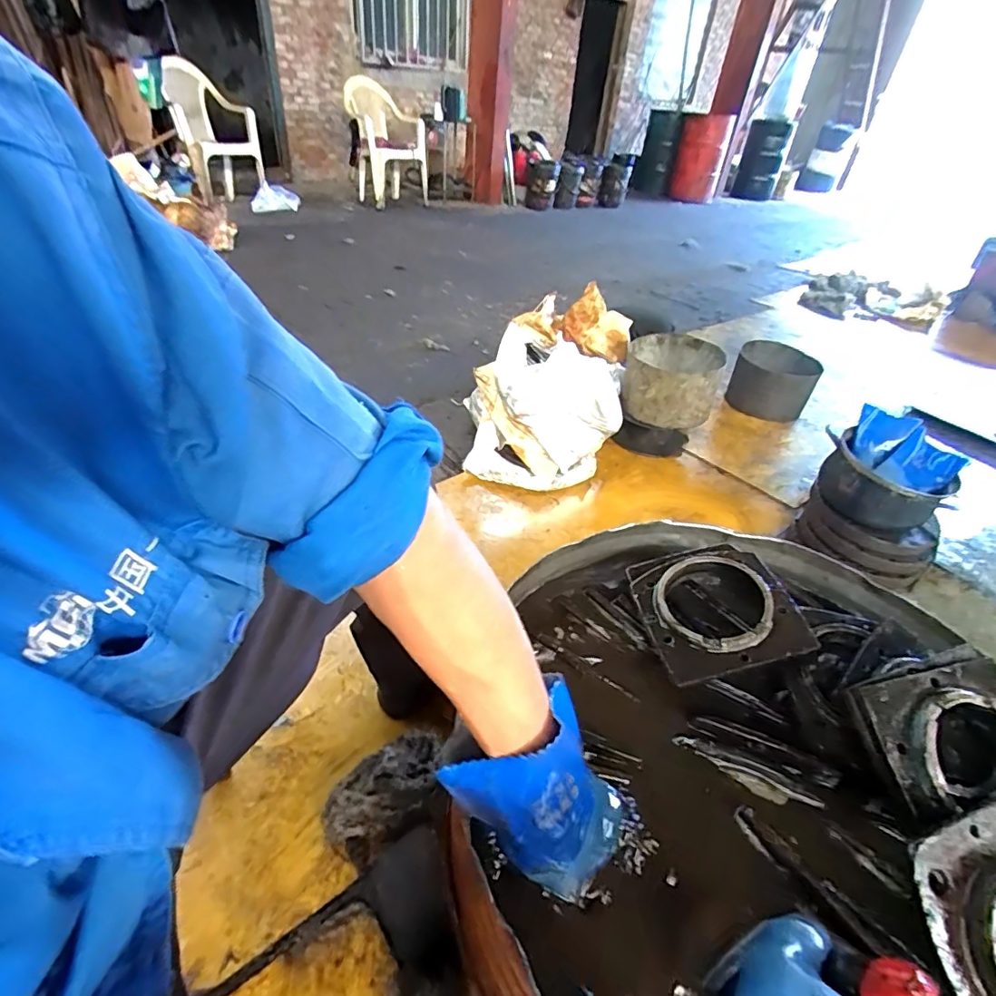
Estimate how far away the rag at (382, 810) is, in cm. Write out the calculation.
Endpoints: (326, 839), (444, 741)
True size ≈ 23.3 cm
Apparent size = √((444 - 326)² + (839 - 741)²) = 153 px
Focal length ≈ 510 px
Depth = focal length · true size / apparent size = 510 · 23.3 / 153 = 77.7 cm
